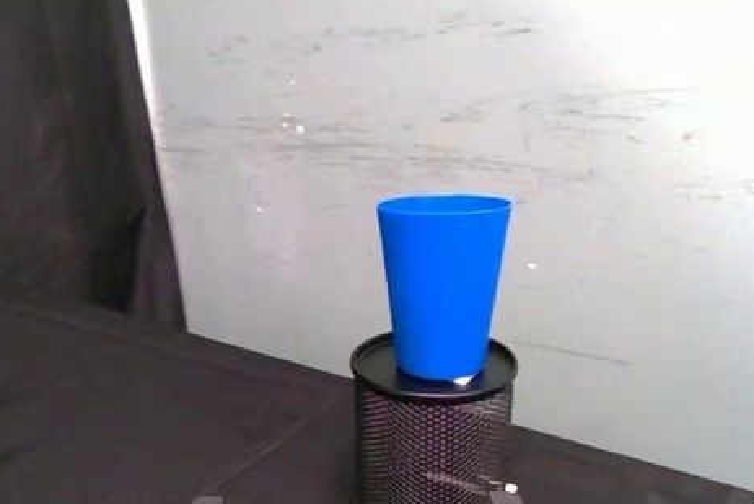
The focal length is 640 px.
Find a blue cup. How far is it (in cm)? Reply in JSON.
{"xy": [442, 242], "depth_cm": 28.2}
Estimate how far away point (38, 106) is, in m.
0.878
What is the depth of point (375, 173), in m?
0.796
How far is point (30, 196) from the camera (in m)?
0.894
